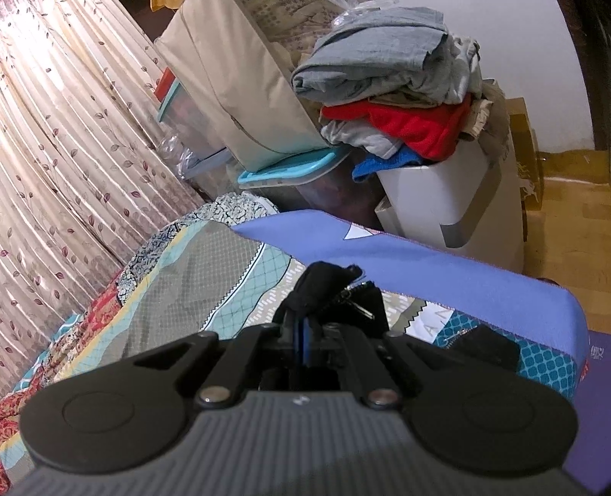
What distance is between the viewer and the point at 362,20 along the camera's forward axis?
10.79 inches

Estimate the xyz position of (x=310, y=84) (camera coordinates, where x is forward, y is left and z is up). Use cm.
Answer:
(30.8, -1.3, 19.9)

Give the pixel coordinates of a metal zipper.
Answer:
[366, 312]

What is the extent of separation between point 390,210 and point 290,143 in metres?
0.218

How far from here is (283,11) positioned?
34.5cm

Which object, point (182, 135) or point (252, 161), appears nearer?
point (252, 161)

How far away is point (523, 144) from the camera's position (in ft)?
2.247

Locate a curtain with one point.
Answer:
(57, 153)

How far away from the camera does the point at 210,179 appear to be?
1100mm

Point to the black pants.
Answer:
(325, 282)

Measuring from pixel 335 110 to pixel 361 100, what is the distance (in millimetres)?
43

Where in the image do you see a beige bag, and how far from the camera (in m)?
[237, 88], 0.459 m

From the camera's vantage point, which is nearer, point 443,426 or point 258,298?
point 443,426

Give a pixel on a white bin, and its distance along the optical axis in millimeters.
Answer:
(439, 198), 342 millimeters

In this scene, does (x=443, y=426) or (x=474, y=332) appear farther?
(x=474, y=332)

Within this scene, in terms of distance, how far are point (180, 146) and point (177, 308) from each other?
94.8 centimetres

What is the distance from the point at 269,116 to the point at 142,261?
26.82 inches

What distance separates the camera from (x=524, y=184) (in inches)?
30.31

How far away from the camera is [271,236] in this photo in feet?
1.986

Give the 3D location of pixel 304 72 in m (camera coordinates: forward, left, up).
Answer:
(0.309, -0.006, 0.218)

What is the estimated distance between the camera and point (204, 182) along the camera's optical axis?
47.92 inches

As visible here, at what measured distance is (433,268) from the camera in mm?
335
